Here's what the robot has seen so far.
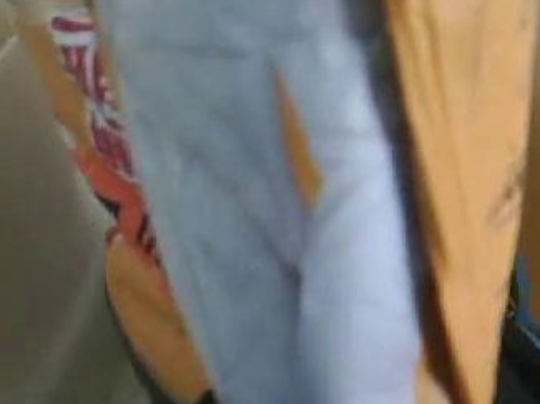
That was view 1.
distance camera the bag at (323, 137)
roughly 6.3 cm
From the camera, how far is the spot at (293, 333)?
roughly 6.9 cm
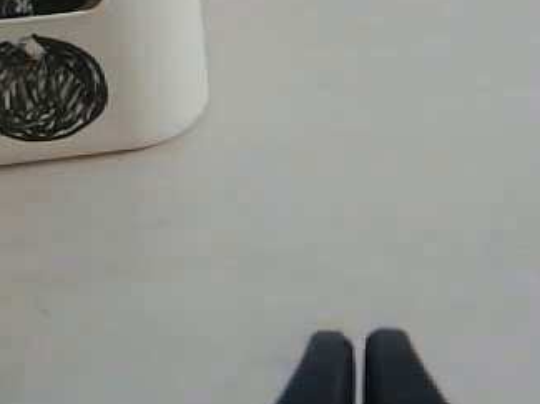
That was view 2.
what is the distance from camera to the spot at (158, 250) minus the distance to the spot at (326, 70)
roughly -13.2 cm
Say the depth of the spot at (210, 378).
roughly 34.9 cm
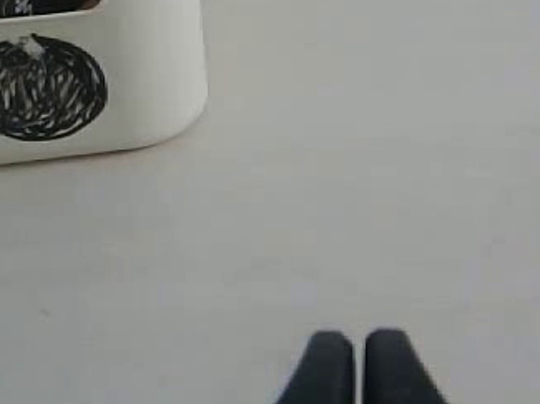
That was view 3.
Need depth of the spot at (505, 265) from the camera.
roughly 38.3 cm
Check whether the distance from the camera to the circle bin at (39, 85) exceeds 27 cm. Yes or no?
yes
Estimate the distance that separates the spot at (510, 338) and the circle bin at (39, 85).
roughly 27.8 cm
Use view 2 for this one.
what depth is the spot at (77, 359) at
roughly 36.7 cm
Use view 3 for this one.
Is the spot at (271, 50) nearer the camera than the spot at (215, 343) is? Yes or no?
no
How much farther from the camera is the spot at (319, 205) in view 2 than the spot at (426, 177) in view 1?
37.0 cm
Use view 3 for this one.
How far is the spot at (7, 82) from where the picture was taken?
roughly 45.3 cm
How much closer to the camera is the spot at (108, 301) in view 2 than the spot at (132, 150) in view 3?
10.2 cm
